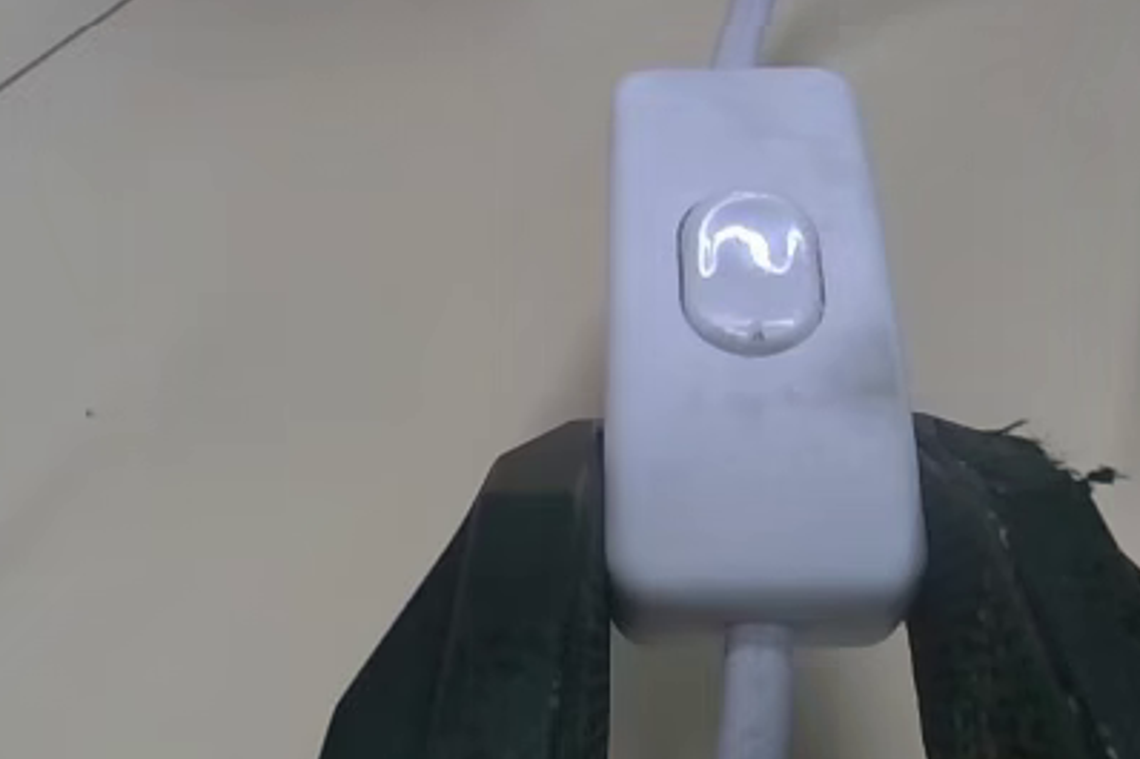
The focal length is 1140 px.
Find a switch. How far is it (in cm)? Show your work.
Position in the image: (757, 350)
Edges: (609, 361), (898, 353)
Size in the image = √((898 - 609)² + (361 - 353)²) = 289 px
Real size ≈ 2.2 cm
Depth = focal length · real size / size in the image = 1140 · 2.2 / 289 = 8.7 cm
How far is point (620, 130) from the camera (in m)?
0.100
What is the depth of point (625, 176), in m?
0.096
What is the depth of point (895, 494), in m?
0.081
